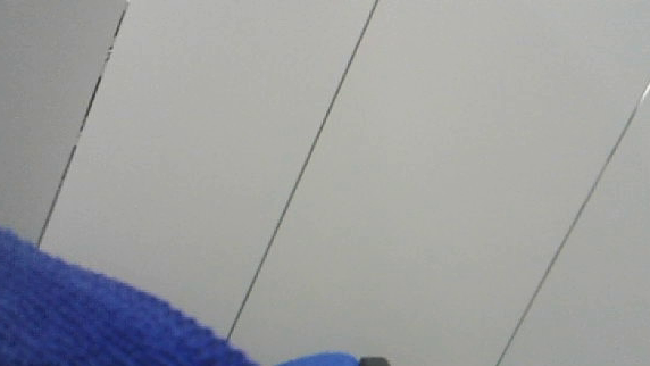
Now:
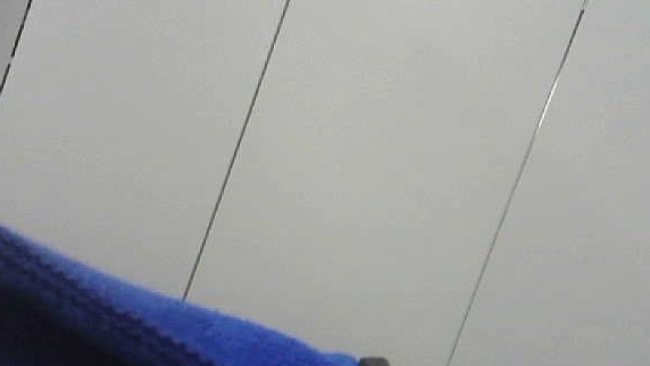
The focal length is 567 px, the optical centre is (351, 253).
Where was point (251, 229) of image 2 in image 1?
[333, 191]
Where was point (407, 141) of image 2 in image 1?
[495, 116]
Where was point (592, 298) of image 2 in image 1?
out of view
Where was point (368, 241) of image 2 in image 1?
[446, 212]
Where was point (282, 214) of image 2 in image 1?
[364, 179]
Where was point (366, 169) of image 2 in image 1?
[450, 141]
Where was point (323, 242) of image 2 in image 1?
[401, 210]
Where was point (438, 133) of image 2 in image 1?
[527, 110]
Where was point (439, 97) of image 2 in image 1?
[533, 73]
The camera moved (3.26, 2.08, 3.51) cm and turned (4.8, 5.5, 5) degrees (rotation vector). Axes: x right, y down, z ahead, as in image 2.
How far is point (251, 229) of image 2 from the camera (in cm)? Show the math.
Same point in image 1: (333, 191)
Lens distortion: small
Corrected for the turn = (333, 191) rotated by (-4.8, -5.5, -5) degrees = (275, 243)
Parallax in x = 275 - 251 = 24 px
Pixels from centre = 275 - 351 = -76 px
Depth = (focal length * move right - pixels from centre * move ahead) / parallax = (567 * 3.26 - (-76) * 3.51) / 24 = (1848.42 - (-266.76)) / 24 = 2115.18 / 24 = 88.1 cm
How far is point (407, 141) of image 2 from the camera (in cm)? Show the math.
Same point in image 1: (495, 116)
Lens distortion: small
Corrected for the turn = (495, 116) rotated by (-4.8, -5.5, -5) degrees = (426, 158)
Parallax in x = 426 - 407 = 19 px
Pixels from centre = 426 - 351 = 75 px
Depth = (focal length * move right - pixels from centre * move ahead) / parallax = (567 * 3.26 - 75 * 3.51) / 19 = (1848.42 - 263.25) / 19 = 1585.17 / 19 = 83.4 cm
